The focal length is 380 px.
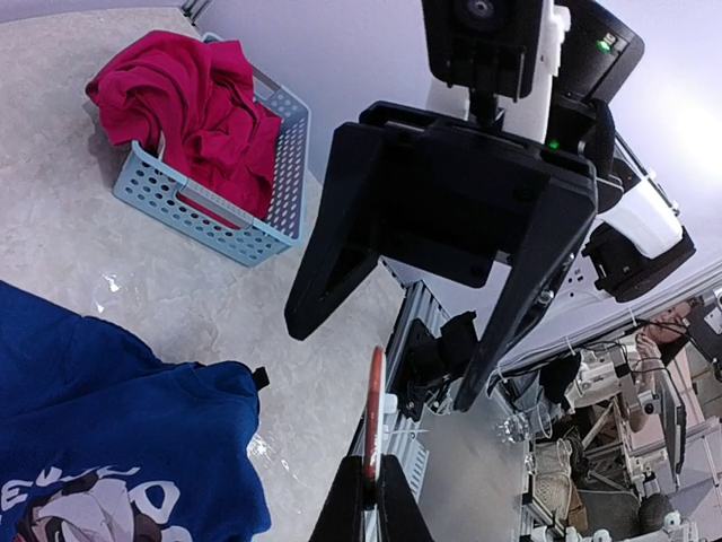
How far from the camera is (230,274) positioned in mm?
437

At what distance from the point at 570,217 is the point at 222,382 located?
10.04 inches

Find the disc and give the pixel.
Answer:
[373,401]

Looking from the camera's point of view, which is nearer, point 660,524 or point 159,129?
point 159,129

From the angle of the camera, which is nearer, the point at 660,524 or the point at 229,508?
the point at 229,508

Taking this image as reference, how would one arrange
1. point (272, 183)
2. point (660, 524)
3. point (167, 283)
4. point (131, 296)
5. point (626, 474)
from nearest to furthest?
point (131, 296) → point (167, 283) → point (272, 183) → point (660, 524) → point (626, 474)

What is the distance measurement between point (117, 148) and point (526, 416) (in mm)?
923

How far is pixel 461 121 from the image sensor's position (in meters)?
0.151

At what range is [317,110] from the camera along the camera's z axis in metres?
0.685

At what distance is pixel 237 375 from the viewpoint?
288 millimetres

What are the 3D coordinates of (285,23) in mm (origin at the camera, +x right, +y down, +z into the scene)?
(-134, -441, 614)

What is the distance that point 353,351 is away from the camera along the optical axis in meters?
0.547

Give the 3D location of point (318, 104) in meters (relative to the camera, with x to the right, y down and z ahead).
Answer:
(-0.076, -0.296, 0.679)

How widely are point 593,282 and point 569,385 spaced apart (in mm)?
608

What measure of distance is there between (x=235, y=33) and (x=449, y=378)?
0.737 m

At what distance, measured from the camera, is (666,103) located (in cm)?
45.9

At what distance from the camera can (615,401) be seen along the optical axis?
315.3 centimetres

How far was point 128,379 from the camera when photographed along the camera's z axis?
0.916 ft
